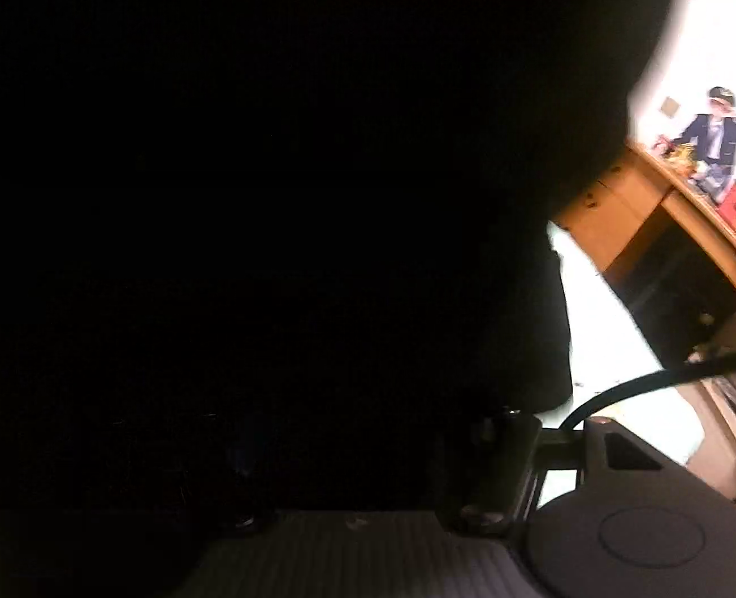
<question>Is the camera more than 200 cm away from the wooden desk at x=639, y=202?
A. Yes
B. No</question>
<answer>B</answer>
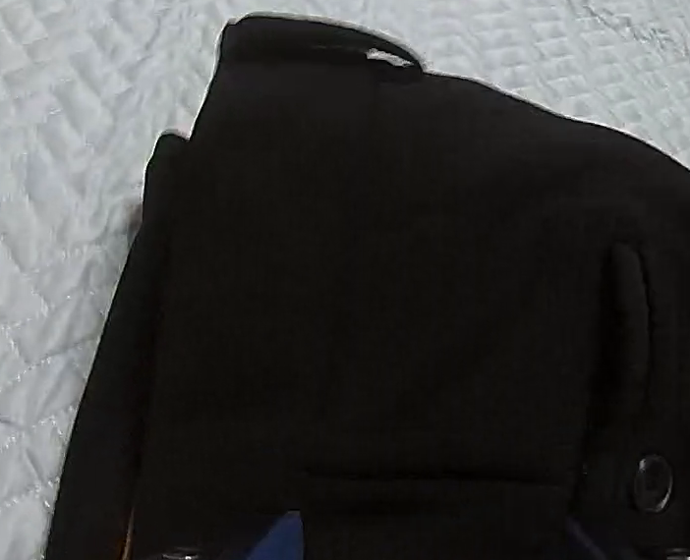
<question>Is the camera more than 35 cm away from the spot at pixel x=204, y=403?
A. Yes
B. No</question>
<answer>B</answer>
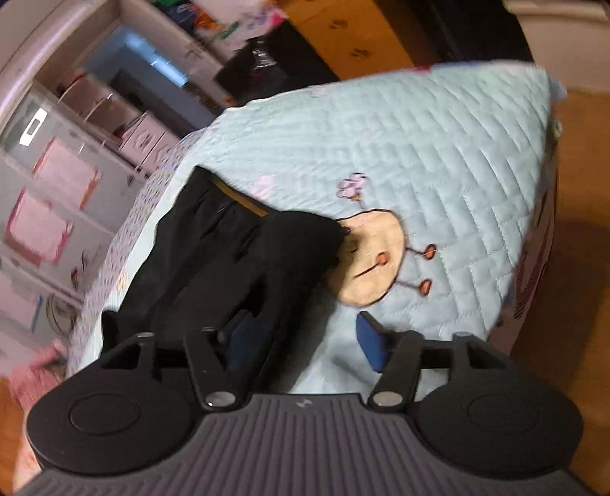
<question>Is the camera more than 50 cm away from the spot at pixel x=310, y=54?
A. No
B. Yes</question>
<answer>B</answer>
